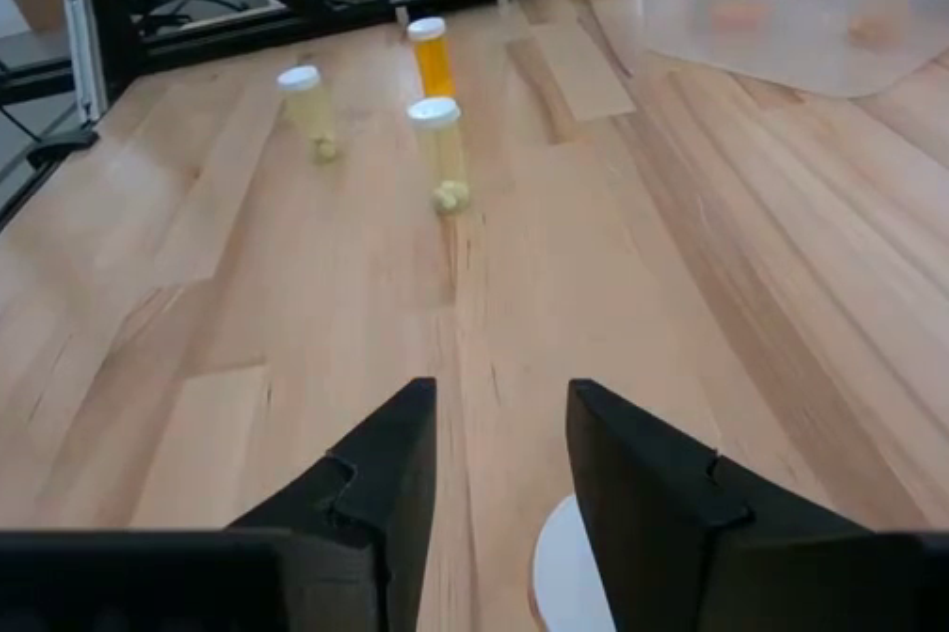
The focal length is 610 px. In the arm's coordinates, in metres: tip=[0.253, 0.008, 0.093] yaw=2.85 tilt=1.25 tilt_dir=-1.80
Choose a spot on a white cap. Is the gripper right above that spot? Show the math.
White cap: pixel (571, 567)
Where the gripper would land: below the image
Offset right in the image ≈ 0.007 m
Offset up in the image ≈ 0.022 m
Image right, in the arm's axes = (cos(yaw), sin(yaw)) = (cos(2.85), sin(2.85)) = (-0.958, 0.287)
Image up, in the arm's axes = (-sin(yaw), cos(yaw)) = (-0.287, -0.958)
Move = offset right · image right + offset up · image up = 0.007 · (-0.958, 0.287) + 0.022 · (-0.287, -0.958) = (-0.013, -0.019) m
New position = tip + move = (0.253, 0.008) + (-0.013, -0.019) = (0.240, -0.011) m
Distance to move = √((-0.013)² + (-0.019)²) = 0.023 m
Lined up (within 0.02 m)? 0.023 ≥ 0.02, so no
